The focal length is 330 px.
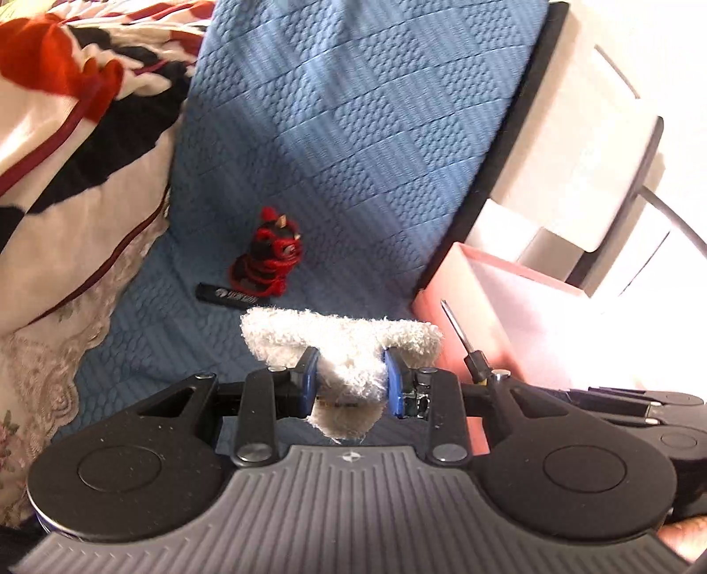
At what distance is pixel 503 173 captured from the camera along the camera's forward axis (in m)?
0.38

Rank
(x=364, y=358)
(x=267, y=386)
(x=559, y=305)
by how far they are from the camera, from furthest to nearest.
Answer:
1. (x=559, y=305)
2. (x=364, y=358)
3. (x=267, y=386)

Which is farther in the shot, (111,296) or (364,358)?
(111,296)

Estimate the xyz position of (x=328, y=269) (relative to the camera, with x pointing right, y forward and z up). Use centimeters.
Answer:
(-3.0, 43.1, 0.9)

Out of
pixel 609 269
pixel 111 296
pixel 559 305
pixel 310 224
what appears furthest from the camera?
pixel 609 269

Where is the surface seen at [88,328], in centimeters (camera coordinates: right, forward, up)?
(-23.4, 22.2, -4.6)

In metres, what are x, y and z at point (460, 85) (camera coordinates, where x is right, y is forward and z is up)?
(0.123, 0.315, 0.215)

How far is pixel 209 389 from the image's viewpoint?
85 mm

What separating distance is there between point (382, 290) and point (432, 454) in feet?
1.28

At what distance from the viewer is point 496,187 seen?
0.39 metres

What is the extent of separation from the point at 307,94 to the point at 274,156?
0.08m

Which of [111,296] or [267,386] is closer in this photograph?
[267,386]

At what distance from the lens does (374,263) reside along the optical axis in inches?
17.16

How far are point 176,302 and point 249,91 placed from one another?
0.783 ft

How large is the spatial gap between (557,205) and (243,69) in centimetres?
45.3

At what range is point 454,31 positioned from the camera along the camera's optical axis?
280 mm

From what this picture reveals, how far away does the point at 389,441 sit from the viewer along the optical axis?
28.3cm

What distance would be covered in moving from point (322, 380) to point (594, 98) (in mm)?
498

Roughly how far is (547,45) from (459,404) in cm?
42.4

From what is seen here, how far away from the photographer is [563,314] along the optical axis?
0.51m

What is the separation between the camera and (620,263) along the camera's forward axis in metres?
0.53

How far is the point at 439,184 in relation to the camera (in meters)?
0.38

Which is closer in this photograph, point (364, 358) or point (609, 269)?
point (364, 358)
